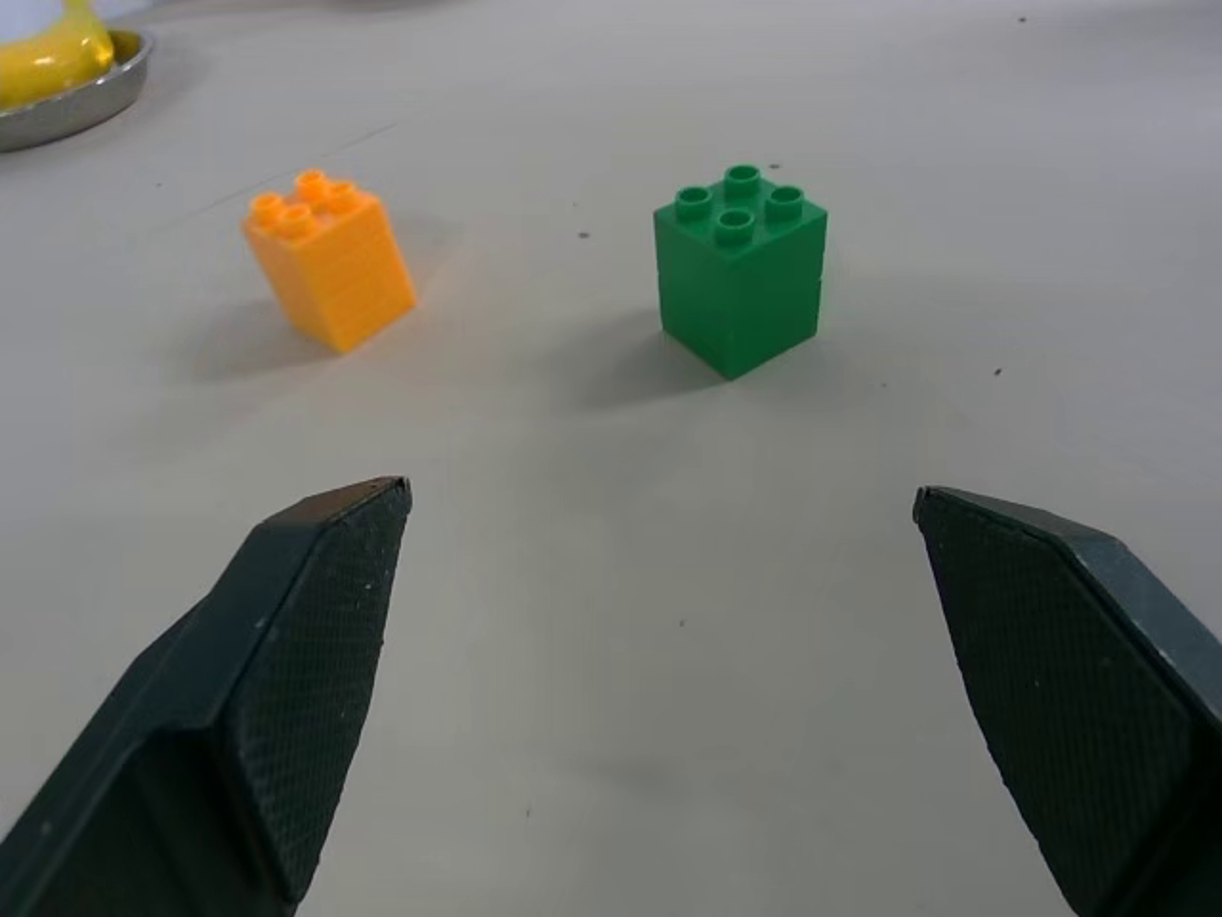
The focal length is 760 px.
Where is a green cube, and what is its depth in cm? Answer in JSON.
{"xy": [739, 239], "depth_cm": 19.0}
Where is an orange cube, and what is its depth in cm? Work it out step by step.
Location: (325, 247)
Edge pixels: (296, 187), (372, 333)
Size in the image = √((372 − 296)² + (333 − 187)²) = 165 px
Physical size ≈ 5.1 cm
Distance from the camera = focal length × physical size / size in the image = 760 × 5.1 / 165 = 23.5 cm
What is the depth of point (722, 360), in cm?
20.6
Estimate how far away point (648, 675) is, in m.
0.144
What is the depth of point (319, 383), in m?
0.234
